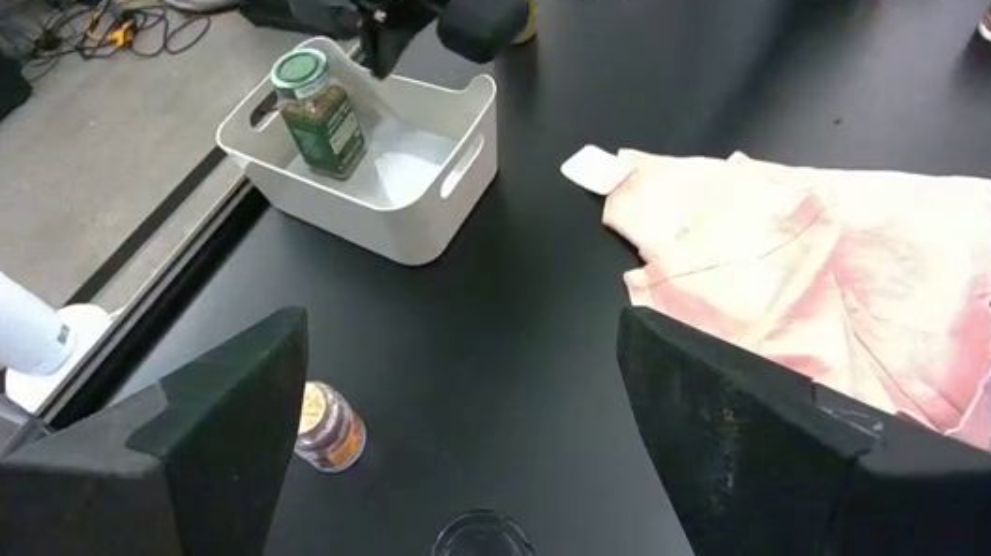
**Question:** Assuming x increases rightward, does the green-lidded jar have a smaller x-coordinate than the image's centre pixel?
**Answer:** yes

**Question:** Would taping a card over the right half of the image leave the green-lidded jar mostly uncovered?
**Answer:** yes

